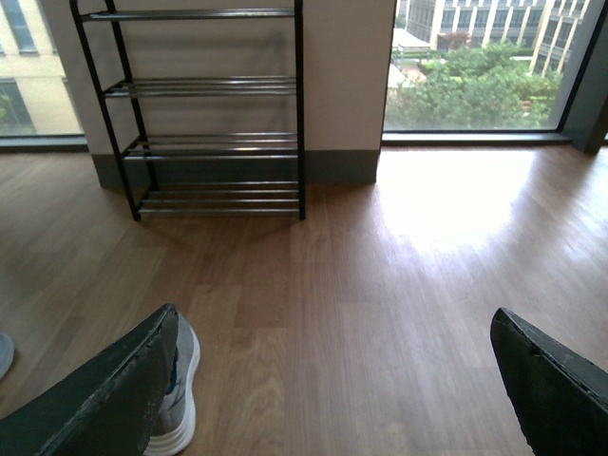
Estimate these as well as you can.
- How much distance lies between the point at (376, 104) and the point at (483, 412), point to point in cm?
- Looks like 84.3 cm.
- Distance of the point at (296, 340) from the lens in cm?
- Approximately 73.5 cm.
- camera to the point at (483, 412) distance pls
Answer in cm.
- About 60.7 cm from the camera.
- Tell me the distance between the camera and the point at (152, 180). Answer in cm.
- 127.3 cm, roughly.
